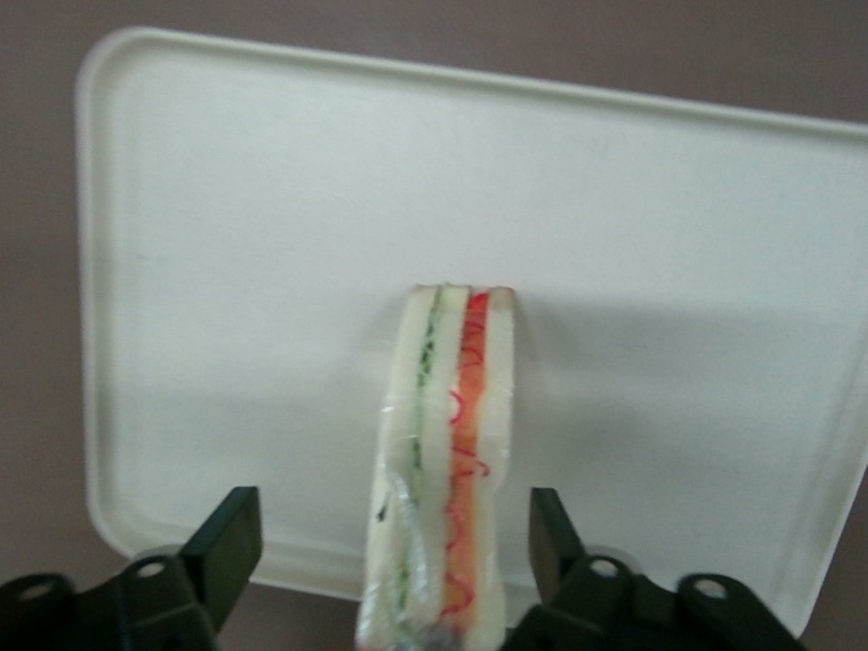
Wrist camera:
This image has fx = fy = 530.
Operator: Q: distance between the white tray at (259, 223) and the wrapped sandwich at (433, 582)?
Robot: 17.5 cm
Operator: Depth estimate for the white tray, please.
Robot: 24.8 cm
